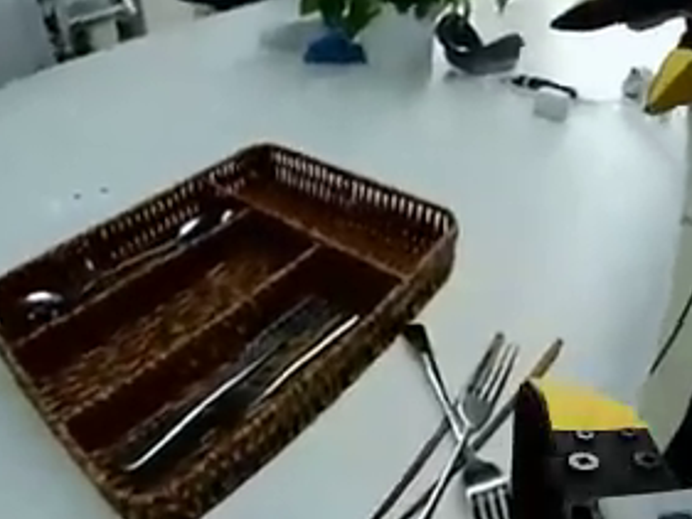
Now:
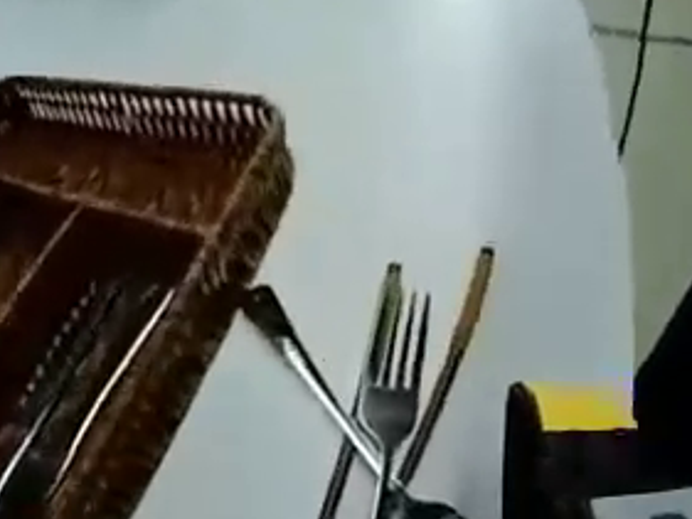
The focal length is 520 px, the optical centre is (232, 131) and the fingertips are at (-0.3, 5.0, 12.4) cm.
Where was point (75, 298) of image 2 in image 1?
[296, 299]
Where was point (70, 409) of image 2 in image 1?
[278, 362]
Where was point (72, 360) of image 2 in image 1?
[288, 334]
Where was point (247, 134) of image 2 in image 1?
[433, 231]
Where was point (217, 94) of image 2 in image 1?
[420, 200]
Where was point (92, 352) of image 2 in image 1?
[303, 332]
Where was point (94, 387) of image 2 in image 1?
[300, 353]
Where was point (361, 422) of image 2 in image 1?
[458, 411]
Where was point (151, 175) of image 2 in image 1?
[361, 237]
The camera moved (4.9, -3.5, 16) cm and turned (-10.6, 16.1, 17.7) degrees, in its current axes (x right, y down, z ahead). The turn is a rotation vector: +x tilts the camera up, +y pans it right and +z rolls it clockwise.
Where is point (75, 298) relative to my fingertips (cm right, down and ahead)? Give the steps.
In image 1: (296, 299)
Lens distortion: too large to triangulate
Depth ≈ 26.1 cm
Right of the camera ≈ -8.5 cm
Down from the camera ≈ 9.0 cm
From the fingertips = (right, down, depth) − fingertips = (-8.5, 9.0, 26.1) − (-0.3, 5.0, 12.4) = (-8.2, 4.0, 13.7) cm
Between the fingers? no
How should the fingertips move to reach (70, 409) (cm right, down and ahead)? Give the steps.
In image 1: (278, 362)
Lens distortion: too large to triangulate
Depth ≈ 21.6 cm
Right of the camera ≈ -7.8 cm
Down from the camera ≈ 13.4 cm
From the fingertips = (right, down, depth) − fingertips = (-7.8, 13.4, 21.6) − (-0.3, 5.0, 12.4) = (-7.5, 8.4, 9.2) cm
Between the fingers? no
